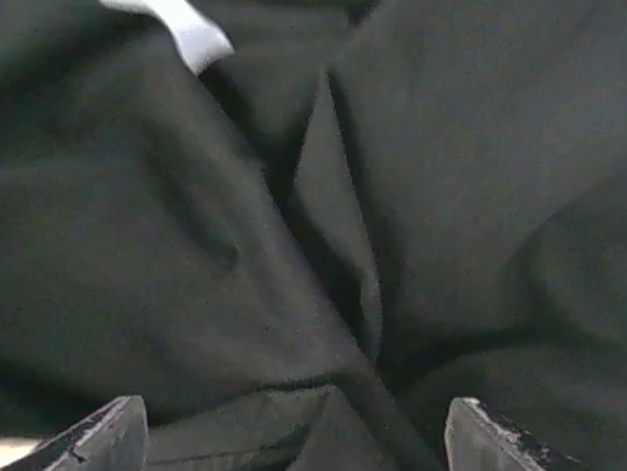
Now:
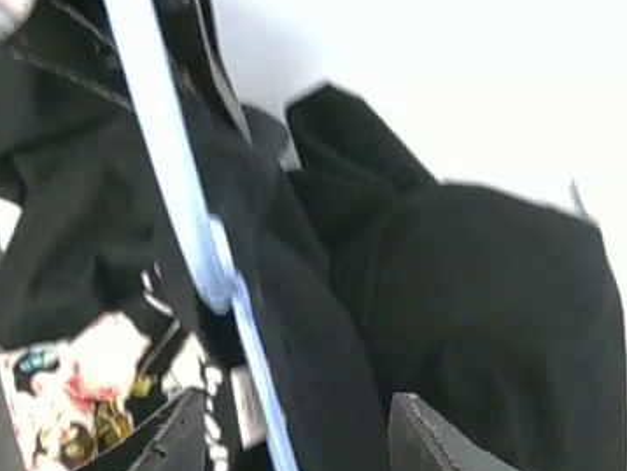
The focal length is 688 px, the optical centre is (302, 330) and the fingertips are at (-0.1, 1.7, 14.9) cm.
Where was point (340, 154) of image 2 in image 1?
[264, 7]
